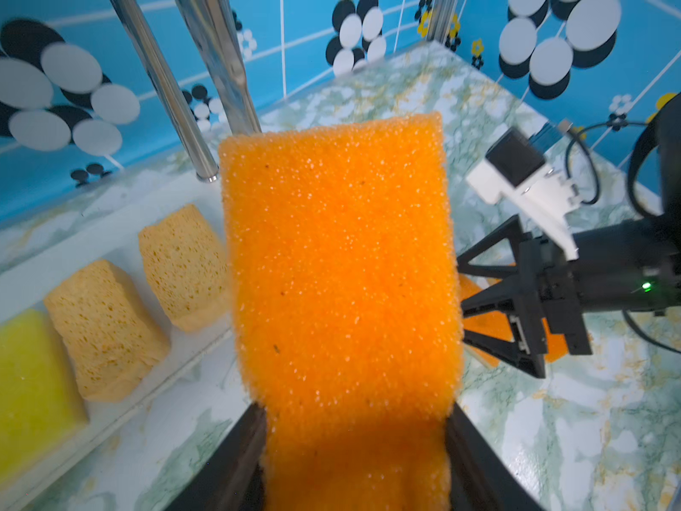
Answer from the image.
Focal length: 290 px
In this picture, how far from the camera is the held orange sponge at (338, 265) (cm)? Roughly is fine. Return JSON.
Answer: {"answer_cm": 9}
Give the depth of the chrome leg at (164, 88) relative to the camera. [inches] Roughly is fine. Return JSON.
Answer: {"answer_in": 10}
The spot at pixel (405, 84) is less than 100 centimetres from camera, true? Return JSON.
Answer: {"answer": true}
